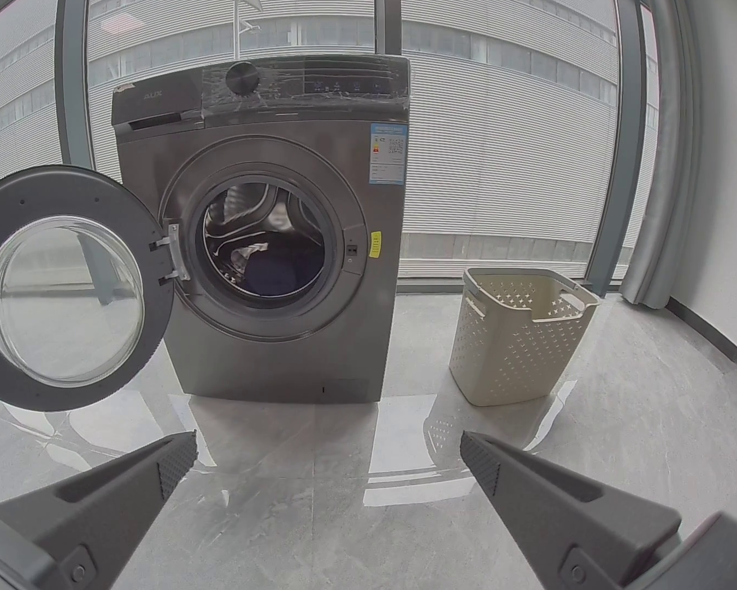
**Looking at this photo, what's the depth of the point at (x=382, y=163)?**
19.5in

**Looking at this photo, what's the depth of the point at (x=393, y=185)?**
20.3in

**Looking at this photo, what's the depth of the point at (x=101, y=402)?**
24.3in

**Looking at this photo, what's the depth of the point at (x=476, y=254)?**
59.0in

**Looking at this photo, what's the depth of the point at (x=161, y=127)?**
15.5in

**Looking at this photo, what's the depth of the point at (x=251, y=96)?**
15.7in

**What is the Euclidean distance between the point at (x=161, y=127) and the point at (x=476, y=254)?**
57.7in

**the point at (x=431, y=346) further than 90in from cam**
no

